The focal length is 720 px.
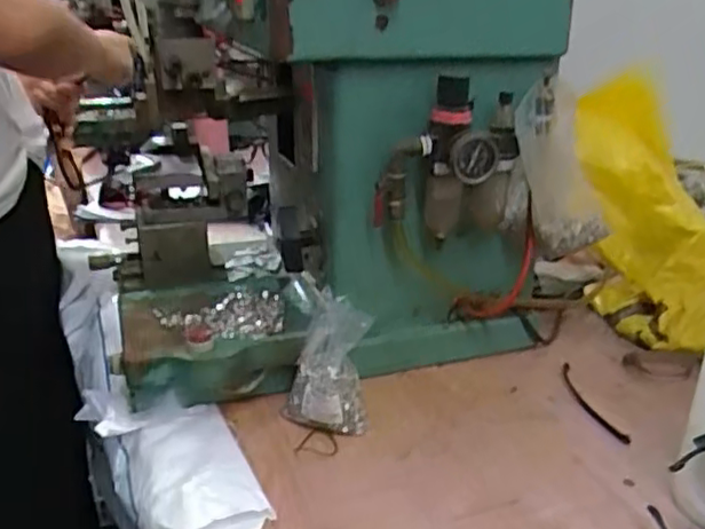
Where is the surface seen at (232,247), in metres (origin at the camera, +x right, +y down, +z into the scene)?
(-0.157, -0.022, 0.958)

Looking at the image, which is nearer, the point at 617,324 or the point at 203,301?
the point at 203,301

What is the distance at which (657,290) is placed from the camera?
0.814 metres

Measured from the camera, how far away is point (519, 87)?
651 millimetres

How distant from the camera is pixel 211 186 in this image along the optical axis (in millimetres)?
797

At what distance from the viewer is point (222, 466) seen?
1.922 ft

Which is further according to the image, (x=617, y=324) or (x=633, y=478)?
(x=617, y=324)

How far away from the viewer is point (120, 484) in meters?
0.627

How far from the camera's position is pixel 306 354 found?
0.656 m

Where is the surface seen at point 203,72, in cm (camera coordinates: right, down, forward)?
(-13.8, -17.8, 67.9)

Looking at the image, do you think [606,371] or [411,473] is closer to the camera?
[411,473]

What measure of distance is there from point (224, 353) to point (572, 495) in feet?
1.012

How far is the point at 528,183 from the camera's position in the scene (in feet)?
2.237

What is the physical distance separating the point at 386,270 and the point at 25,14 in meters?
0.428

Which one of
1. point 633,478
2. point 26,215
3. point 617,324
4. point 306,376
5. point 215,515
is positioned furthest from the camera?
point 26,215

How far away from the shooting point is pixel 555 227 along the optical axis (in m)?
0.675

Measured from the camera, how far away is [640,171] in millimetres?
831

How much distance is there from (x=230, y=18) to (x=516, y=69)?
0.878 feet

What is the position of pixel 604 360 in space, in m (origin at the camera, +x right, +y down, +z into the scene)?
(0.270, 0.102, 0.766)

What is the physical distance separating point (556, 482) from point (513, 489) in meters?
0.037

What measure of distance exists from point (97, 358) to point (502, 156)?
50.3cm

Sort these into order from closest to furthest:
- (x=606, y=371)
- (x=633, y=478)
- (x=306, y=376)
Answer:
(x=633, y=478), (x=306, y=376), (x=606, y=371)

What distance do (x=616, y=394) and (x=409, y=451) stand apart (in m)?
0.236
